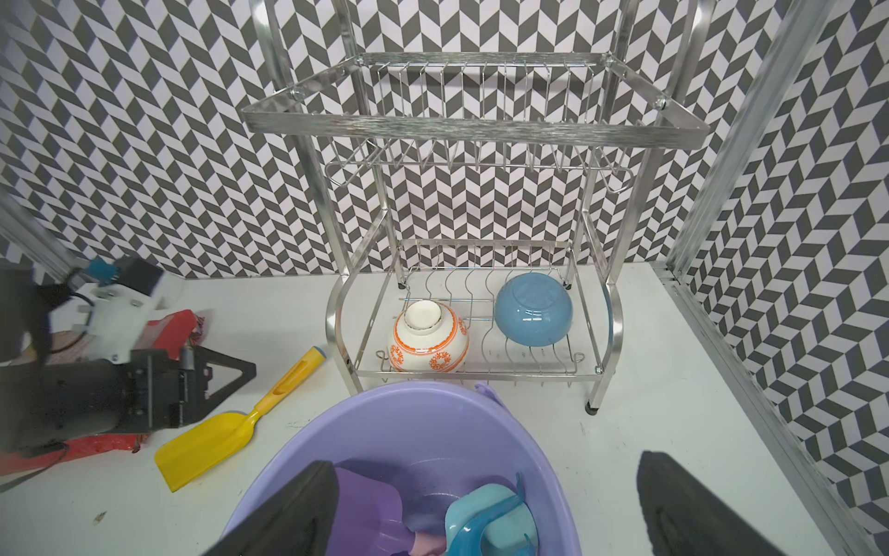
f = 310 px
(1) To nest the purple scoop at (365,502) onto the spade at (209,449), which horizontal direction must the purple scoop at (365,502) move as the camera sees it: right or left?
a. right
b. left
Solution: b
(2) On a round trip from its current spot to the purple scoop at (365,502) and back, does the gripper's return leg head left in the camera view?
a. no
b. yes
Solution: a
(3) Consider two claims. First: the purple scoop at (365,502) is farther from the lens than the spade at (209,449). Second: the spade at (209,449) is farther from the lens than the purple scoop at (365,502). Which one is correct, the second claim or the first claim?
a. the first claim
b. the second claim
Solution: b
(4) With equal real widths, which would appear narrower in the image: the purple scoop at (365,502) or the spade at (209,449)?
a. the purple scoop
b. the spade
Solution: b
